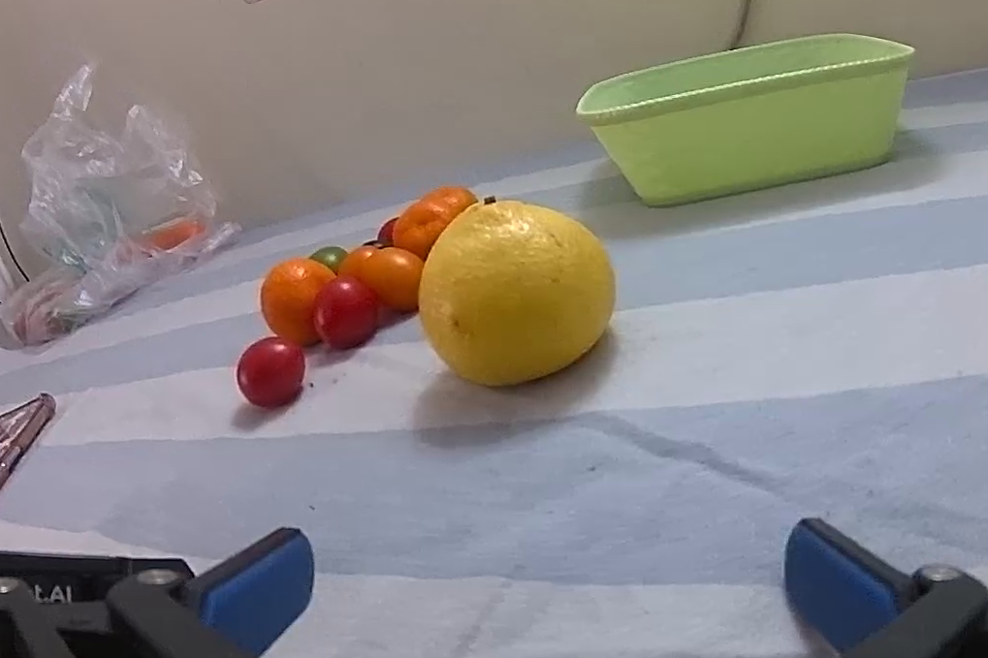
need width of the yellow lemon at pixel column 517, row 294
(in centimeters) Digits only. 6.1
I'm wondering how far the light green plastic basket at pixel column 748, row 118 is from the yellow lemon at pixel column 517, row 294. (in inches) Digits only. 6.2
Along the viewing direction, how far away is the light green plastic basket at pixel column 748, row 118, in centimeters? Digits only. 29.8
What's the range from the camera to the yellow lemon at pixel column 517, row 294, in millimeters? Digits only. 212
